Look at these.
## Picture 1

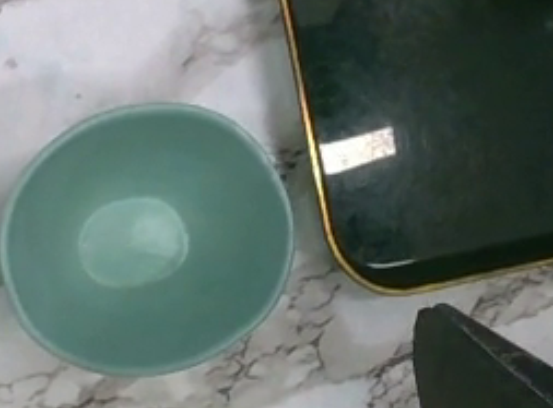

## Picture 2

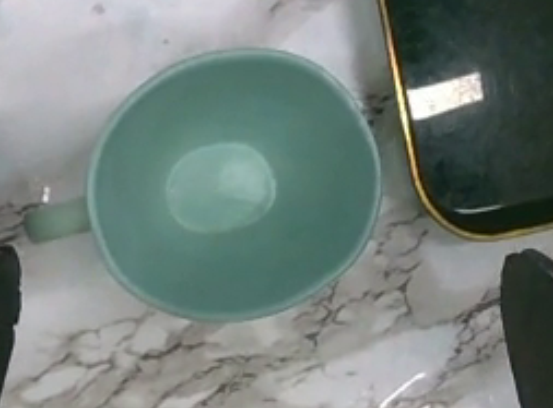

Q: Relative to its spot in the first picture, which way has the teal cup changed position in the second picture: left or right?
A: right
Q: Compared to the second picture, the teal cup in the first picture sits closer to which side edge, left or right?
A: left
